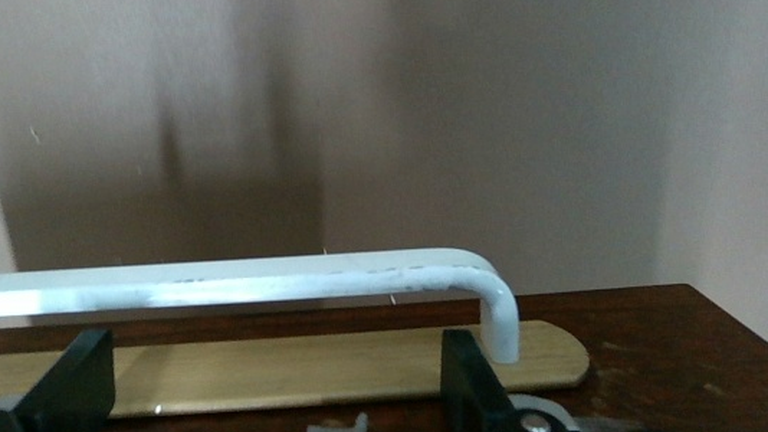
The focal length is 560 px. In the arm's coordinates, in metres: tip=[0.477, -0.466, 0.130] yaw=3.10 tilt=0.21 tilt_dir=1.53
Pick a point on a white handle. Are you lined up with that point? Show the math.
White handle: at (294, 278)
Going straight down, the gripper lands at: (292, 175)
Error right in the picture ≈ 0.006 m
Error up in the picture ≈ 0.026 m, ignoring height (the point only appears below the landing spot because of the viewpoint)
Picture right, in the arm's axes = (cos(yaw), sin(yaw)) = (cos(3.10), sin(3.10)) = (-0.999, 0.042)
Picture up, in the arm's axes = (-sin(yaw), cos(yaw)) = (-0.042, -0.999)
Move = error right · picture right + error up · picture up = 0.006 · (-0.999, 0.042) + 0.026 · (-0.042, -0.999) = (-0.007, -0.026) m
Target = tip + move = (0.477, -0.466) + (-0.007, -0.026) = (0.470, -0.492) m
Length of the move = √((-0.007)² + (-0.026)²) = 0.027 m
Lined up (within 0.02 m)? 0.027 ≥ 0.02, so no
